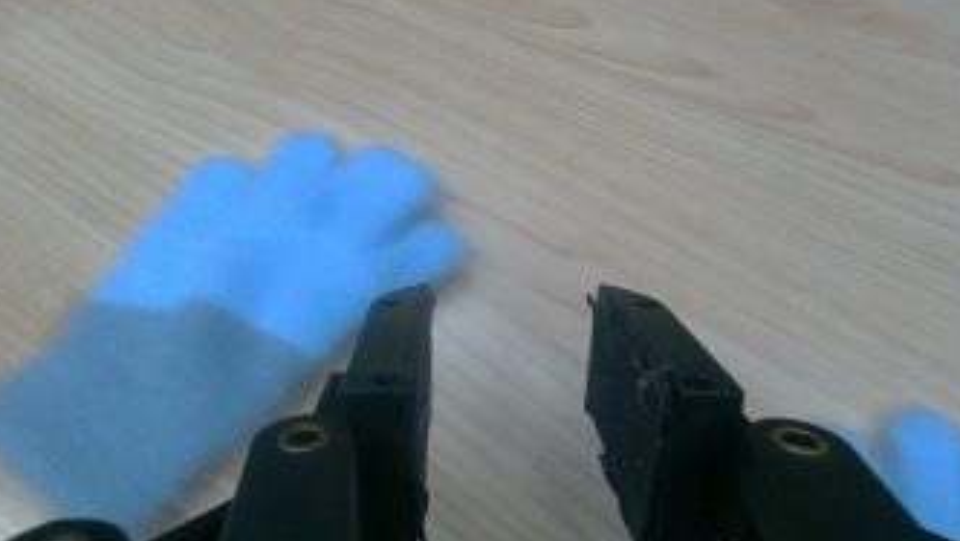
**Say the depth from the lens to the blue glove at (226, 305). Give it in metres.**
0.160 metres from the camera.

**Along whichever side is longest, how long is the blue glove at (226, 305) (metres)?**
My estimate is 0.129 metres.

